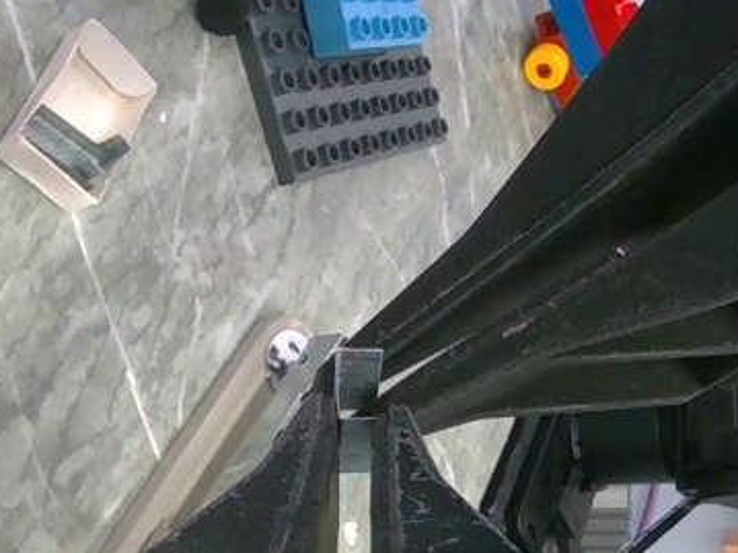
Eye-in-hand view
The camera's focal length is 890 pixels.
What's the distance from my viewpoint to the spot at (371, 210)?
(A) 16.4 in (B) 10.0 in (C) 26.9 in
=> A
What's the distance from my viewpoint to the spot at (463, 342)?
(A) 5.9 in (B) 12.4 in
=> A
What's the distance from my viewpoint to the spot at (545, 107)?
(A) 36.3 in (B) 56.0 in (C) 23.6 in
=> C
